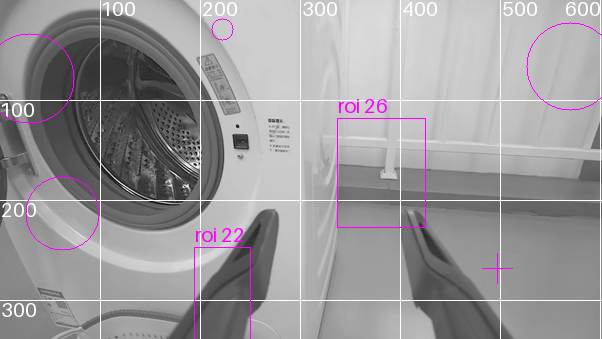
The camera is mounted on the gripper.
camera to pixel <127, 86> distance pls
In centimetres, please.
74.3 cm
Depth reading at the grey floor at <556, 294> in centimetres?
71.5 cm
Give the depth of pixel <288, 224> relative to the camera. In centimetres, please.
45.5 cm
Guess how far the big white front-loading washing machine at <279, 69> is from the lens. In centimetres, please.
37.6 cm
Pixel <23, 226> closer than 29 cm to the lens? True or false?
false
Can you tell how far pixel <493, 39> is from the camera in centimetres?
102.5 cm
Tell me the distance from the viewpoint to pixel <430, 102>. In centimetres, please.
115.2 cm
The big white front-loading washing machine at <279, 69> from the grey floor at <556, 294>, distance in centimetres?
87.3 cm
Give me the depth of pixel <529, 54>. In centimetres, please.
102.0 cm
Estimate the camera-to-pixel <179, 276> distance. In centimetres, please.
54.0 cm
